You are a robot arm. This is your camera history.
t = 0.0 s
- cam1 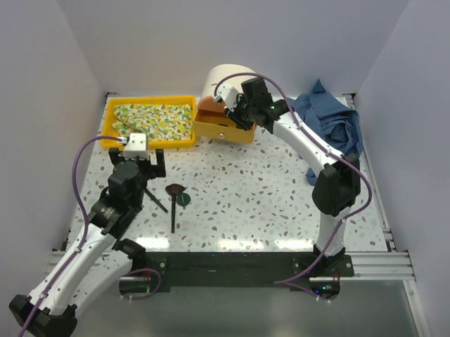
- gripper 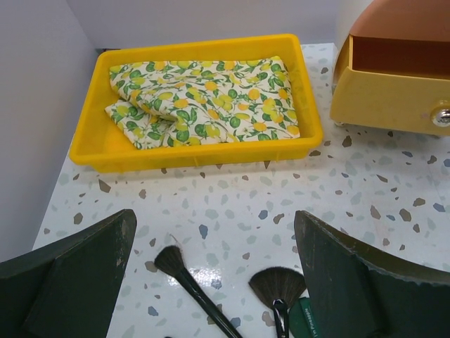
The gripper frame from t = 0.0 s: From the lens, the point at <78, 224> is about 16.3 inches away.
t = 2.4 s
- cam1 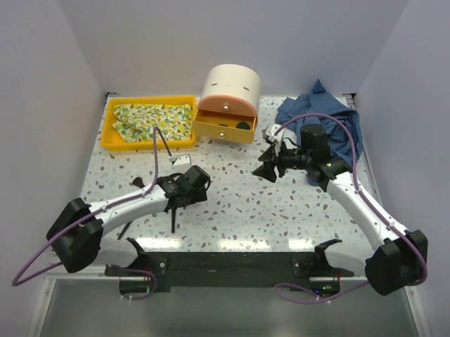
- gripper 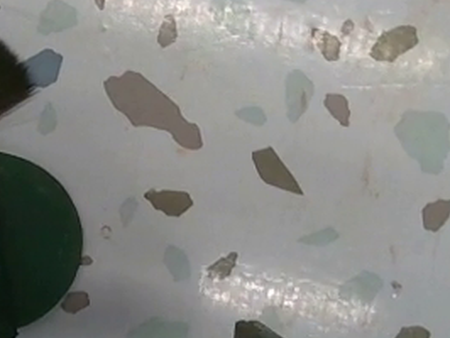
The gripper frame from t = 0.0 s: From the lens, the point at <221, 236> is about 15.2 inches away.
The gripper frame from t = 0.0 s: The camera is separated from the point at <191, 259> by 14.7 inches.
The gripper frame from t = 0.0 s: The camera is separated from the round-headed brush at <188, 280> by 13.9 inches.
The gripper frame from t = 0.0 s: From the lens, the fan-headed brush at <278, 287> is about 13.2 inches away.
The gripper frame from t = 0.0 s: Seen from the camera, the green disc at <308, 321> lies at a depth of 12.5 inches.
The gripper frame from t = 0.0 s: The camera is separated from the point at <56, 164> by 19.4 inches.
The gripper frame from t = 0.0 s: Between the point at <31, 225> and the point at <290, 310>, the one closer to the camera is the point at <290, 310>.
